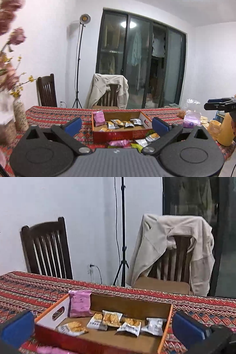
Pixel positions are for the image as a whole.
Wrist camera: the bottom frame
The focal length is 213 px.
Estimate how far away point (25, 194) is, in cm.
111.8
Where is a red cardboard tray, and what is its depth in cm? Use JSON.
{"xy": [101, 347], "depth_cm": 44.4}
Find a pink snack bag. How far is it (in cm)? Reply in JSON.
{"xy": [80, 302], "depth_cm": 65.9}
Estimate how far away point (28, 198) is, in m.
1.149
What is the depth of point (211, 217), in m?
1.917
